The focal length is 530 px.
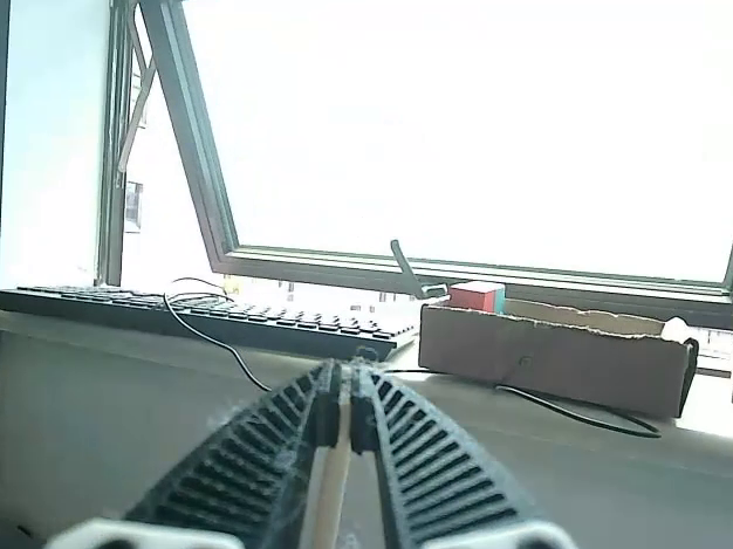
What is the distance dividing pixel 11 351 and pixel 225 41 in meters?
0.48

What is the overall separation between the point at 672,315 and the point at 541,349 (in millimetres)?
374

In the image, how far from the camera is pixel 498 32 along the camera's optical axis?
627 millimetres

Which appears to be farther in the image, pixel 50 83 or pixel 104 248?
pixel 104 248

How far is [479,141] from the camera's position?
2.295ft

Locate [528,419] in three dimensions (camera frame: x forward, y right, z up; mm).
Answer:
(370, 114, -102)

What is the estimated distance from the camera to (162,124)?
31.35 inches

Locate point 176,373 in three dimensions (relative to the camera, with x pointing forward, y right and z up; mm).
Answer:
(528, -188, -98)

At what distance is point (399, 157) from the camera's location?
0.75 metres

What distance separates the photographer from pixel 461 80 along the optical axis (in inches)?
26.42

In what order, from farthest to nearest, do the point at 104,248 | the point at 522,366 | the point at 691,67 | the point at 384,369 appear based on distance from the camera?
the point at 104,248 > the point at 691,67 > the point at 384,369 > the point at 522,366

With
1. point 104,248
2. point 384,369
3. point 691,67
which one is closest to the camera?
point 384,369

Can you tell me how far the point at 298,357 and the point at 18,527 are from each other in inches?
18.37

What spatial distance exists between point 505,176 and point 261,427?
0.66 meters

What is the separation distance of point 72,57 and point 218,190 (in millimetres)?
252

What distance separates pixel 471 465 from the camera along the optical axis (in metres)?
0.09

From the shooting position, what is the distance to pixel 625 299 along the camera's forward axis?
2.164ft

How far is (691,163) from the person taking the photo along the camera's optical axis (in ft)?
2.00

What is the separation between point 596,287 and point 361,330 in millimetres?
375

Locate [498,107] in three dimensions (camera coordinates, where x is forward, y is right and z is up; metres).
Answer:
(0.669, 0.168, 0.213)

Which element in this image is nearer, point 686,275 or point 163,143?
point 686,275

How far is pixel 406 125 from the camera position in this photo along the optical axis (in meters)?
0.72

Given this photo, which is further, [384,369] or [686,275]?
[686,275]
